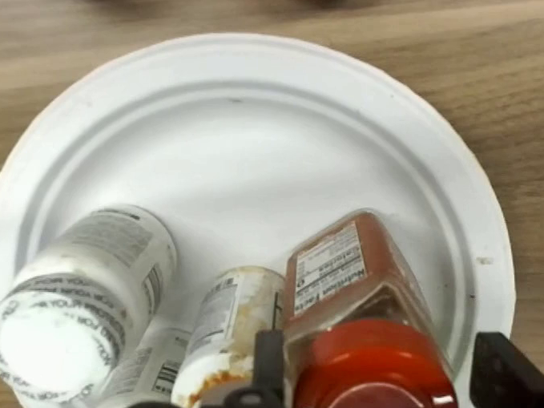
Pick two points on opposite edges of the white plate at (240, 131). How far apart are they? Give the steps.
Actual span: about 19.3 cm
Opposite edges: (17, 144), (512, 267)
Span in pixels = sqrt((512 - 17)^2 + (267 - 144)^2) = 510 px
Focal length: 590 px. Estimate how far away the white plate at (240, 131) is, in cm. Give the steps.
Distance from the camera = focal length * actual span / span in pixels = 590 * 19.3 / 510 = 22.3 cm
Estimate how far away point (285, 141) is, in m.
0.227
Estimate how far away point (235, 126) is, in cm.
22.5
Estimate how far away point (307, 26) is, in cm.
21.5
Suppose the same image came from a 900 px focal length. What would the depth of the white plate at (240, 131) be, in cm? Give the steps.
Distance from the camera = focal length * actual span / span in pixels = 900 * 19.3 / 510 = 34.1 cm
